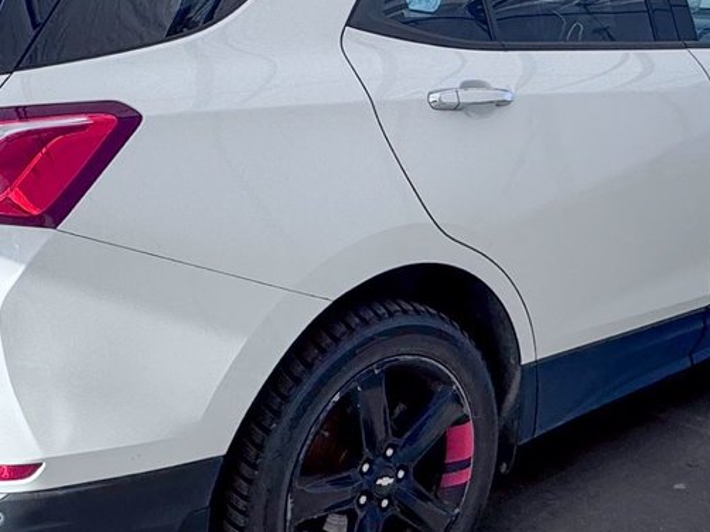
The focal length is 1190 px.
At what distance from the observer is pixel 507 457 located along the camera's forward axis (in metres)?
3.10

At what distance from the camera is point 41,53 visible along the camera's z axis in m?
2.10

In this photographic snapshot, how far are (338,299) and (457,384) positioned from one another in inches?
18.6

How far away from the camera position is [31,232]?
201 centimetres

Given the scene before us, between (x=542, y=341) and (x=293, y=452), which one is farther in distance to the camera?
(x=542, y=341)

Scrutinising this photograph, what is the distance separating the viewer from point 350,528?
267cm

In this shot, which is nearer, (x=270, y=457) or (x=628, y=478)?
(x=270, y=457)

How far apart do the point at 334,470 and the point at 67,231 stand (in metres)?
0.90

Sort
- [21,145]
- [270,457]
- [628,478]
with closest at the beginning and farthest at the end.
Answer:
1. [21,145]
2. [270,457]
3. [628,478]

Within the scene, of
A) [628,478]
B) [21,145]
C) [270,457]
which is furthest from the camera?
[628,478]

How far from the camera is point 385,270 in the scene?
2489mm

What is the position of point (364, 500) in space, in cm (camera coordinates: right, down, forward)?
(2, 52, 266)

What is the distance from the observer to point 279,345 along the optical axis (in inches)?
91.6

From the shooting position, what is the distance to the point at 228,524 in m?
2.42

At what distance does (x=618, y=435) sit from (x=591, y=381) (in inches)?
29.0

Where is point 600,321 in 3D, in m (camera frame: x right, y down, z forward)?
(0.64, 0.14, 3.11)

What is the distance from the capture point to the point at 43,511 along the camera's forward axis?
2.11m

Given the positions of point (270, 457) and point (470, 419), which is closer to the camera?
point (270, 457)

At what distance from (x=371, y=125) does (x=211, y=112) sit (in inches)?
15.2

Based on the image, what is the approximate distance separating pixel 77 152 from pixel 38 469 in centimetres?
56

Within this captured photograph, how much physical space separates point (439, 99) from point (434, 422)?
73 cm

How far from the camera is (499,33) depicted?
9.27 ft

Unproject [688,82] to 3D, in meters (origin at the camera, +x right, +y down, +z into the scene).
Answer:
(0.90, -0.50, 3.22)
